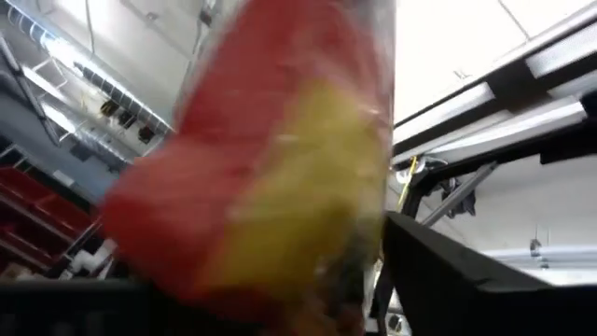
Can you see whether the point at x=92, y=184 or the point at x=566, y=210 is farther from the camera?
The point at x=92, y=184.
Depth estimate for the point at x=511, y=104, please. Report lengths in meters. Roughly is fine.
1.00 meters.
Guess how far the point at x=211, y=30 is from the lens. Report lengths in meters. Roughly is fine.
2.68 meters.
At what distance from the camera does the point at x=336, y=313 appear (meters)? Roughly is fine.
0.08 meters.
Please tell me the depth of the point at x=232, y=144 as seen from the camera. Report lengths in meters. Roughly is fine.
0.07 meters.
distance from camera to the point at x=208, y=172 (meters)? Roughly is fine.
0.07 meters.
